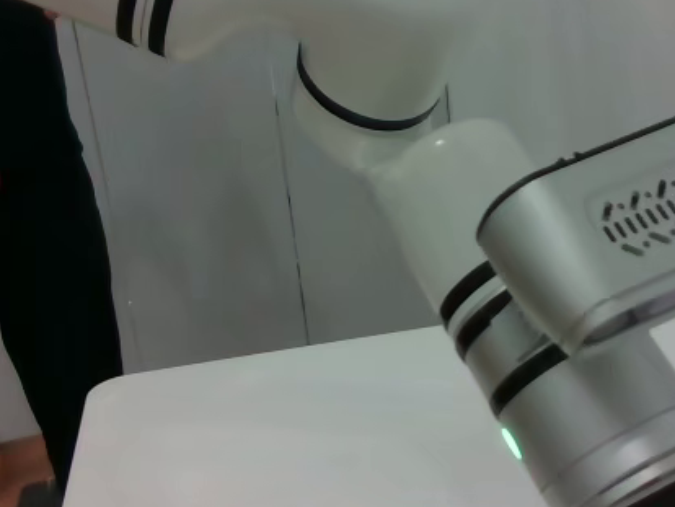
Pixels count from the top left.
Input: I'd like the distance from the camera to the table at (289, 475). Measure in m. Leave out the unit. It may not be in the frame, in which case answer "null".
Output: 0.595
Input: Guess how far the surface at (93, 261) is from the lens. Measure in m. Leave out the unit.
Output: 1.488
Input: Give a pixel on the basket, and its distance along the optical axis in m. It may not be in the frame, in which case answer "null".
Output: null
